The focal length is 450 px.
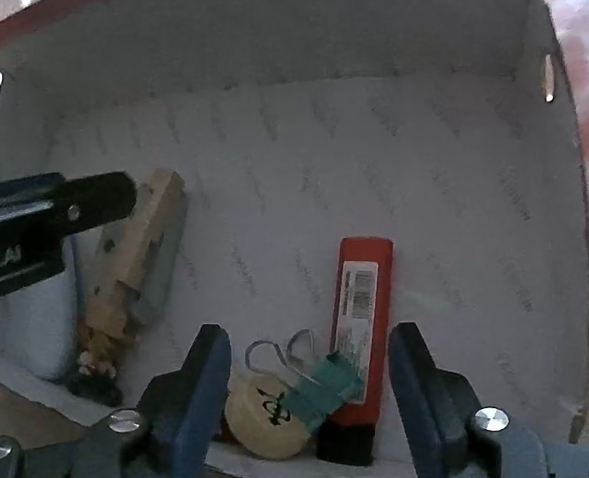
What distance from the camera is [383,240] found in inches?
6.25

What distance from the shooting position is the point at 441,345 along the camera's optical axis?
0.492 ft

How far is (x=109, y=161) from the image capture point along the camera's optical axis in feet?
0.757

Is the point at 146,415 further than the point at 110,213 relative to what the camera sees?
No

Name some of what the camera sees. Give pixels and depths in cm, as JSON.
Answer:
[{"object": "red lighter", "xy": [359, 314], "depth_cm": 15.3}, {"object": "teal binder clip", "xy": [322, 383], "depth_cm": 14.1}]

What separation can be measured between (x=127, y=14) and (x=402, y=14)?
4.60 inches

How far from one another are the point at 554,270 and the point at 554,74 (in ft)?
0.211

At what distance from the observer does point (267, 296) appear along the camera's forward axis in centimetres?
17.7

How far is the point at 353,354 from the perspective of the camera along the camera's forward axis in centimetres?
15.0

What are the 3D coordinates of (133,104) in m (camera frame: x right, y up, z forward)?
(-0.094, 0.077, 0.239)

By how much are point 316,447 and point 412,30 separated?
0.162m

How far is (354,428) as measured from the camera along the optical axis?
14.3 cm

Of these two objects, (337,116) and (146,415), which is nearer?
(146,415)

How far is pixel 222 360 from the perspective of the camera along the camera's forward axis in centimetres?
10.9

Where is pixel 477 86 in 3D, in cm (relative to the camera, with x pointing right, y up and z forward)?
(7.9, 6.6, 17.4)

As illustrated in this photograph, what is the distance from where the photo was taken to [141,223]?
18.4cm

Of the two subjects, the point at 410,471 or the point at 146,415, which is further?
the point at 410,471
